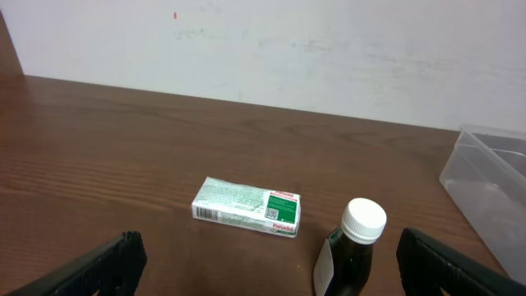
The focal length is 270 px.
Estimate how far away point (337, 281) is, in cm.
21.4
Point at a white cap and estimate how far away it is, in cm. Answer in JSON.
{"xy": [364, 219], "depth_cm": 19.5}
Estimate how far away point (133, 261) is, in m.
0.089
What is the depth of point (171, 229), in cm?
29.8
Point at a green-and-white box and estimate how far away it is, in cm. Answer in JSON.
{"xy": [242, 205], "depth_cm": 30.5}
